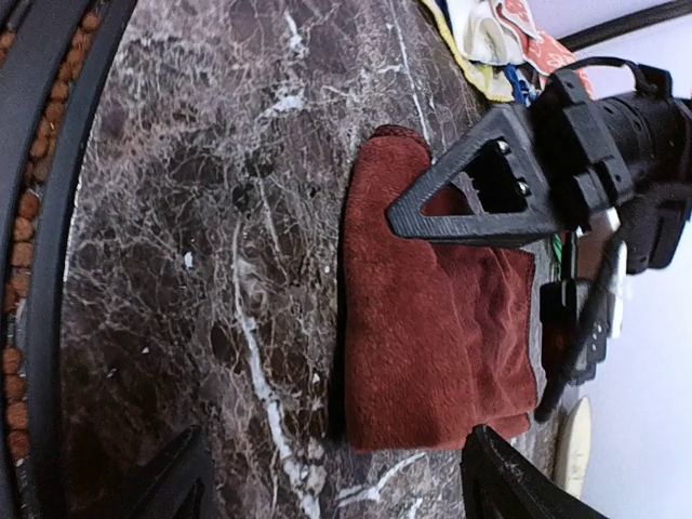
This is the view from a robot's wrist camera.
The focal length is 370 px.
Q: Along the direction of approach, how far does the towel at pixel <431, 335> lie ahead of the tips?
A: 4.9 centimeters
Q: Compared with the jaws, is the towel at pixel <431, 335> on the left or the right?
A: Right
